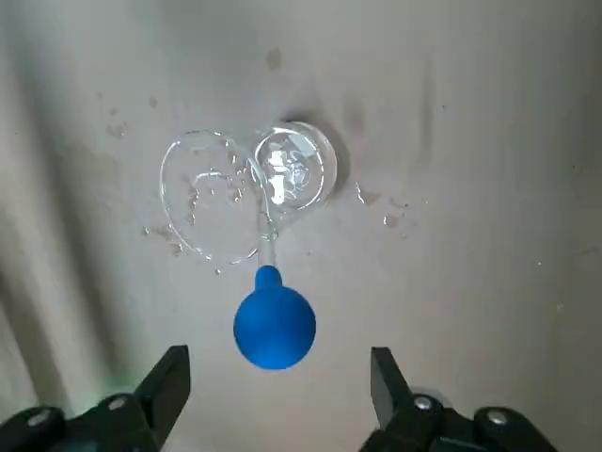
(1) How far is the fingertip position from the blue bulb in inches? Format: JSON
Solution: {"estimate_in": 1}
